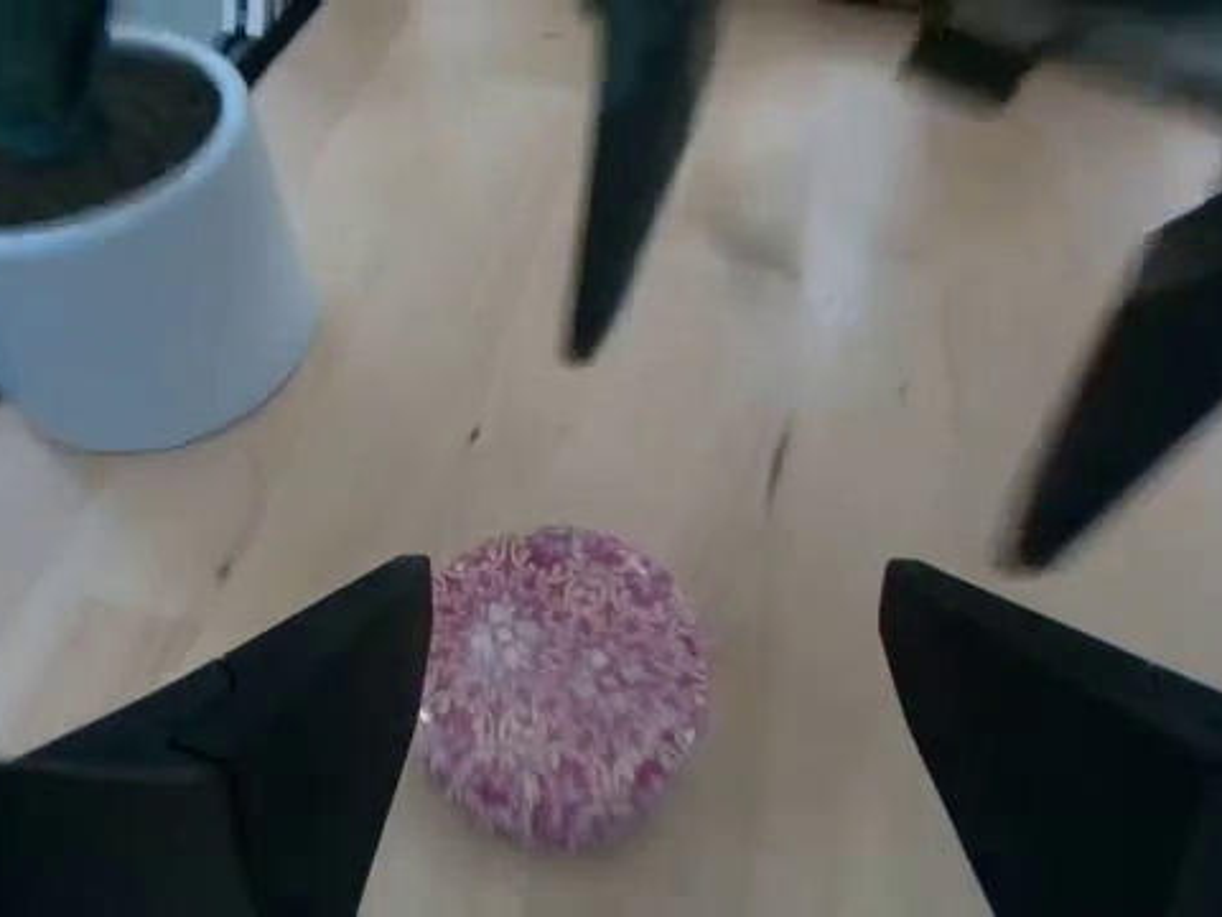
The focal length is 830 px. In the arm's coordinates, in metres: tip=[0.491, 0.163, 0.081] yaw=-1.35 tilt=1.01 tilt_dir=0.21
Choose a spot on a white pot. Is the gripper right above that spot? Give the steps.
White pot: at (98, 268)
Where the gripper would land: (639, 739)
Gap right in the picture ≈ -0.122 m
Gap up in the picture ≈ 0.095 m
Picture right, in the arm's axes = (cos(yaw), sin(yaw)) = (cos(-1.35), sin(-1.35)) = (0.219, -0.976)
Picture up, in the arm's axes = (-sin(yaw), cos(yaw)) = (0.976, 0.219)
Move = gap right × picture right + gap up × picture up = -0.122 × (0.219, -0.976) + 0.095 × (0.976, 0.219) = (0.066, 0.140) m
New position = tip + move = (0.491, 0.163) + (0.066, 0.140) = (0.557, 0.303) m
Distance to move = √(0.066² + 0.140²) = 0.155 m
Lined up (within 0.02 m)? 0.155 ≥ 0.02, so no
